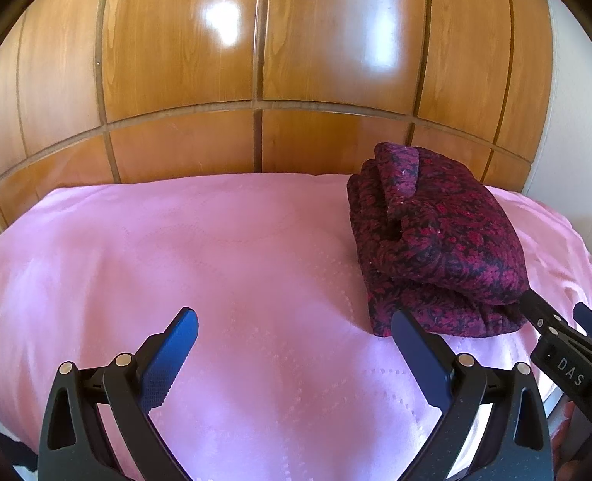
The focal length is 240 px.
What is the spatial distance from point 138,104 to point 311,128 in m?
0.411

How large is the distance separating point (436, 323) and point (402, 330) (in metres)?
0.110

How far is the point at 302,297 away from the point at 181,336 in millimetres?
163

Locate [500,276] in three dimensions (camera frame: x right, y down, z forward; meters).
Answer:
(0.164, 0.028, 0.137)

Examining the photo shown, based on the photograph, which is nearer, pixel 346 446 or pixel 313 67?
pixel 346 446

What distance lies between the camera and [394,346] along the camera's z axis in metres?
0.197

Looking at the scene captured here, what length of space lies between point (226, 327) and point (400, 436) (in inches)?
7.26

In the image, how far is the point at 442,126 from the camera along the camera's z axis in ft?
1.748

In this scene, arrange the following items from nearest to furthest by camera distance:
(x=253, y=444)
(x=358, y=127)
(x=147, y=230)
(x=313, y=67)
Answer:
1. (x=253, y=444)
2. (x=147, y=230)
3. (x=313, y=67)
4. (x=358, y=127)

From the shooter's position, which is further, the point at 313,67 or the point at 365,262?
the point at 313,67

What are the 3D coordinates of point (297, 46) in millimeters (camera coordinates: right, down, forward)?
(2, -407, 380)

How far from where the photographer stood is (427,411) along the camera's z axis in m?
0.143

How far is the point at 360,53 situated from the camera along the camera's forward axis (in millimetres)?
399

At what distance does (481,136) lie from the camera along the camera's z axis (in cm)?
55.7

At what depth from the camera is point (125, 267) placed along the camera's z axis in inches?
9.91

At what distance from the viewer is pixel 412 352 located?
0.085 m

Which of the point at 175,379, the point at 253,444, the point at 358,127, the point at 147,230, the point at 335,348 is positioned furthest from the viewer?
the point at 358,127

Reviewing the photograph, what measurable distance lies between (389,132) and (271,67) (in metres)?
0.334

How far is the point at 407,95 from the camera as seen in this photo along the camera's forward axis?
1.545ft

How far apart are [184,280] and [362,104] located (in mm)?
520

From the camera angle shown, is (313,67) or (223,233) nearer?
(223,233)

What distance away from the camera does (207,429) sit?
0.130 m

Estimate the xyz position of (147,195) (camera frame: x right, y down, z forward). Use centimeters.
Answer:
(-29.5, -9.0, 40.4)
